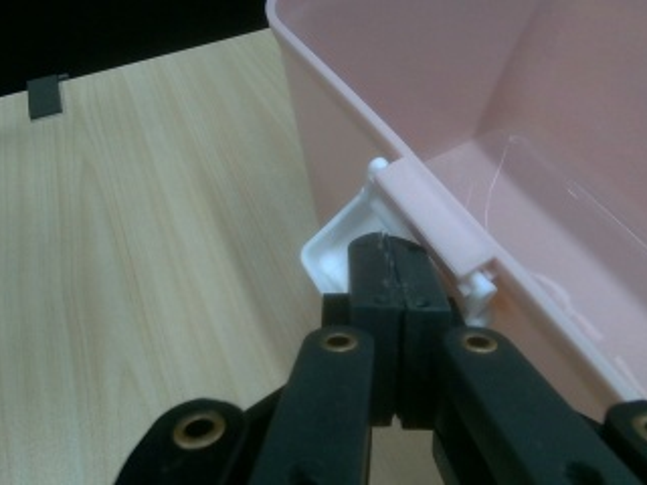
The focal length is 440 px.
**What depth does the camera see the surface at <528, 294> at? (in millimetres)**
76 millimetres.

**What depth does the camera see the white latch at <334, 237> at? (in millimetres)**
105 millimetres.

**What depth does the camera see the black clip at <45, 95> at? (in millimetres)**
317 millimetres.

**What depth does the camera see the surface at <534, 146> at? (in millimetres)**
268 millimetres.

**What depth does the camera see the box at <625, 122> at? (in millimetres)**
218 millimetres.

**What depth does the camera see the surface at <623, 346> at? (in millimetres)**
199 millimetres.

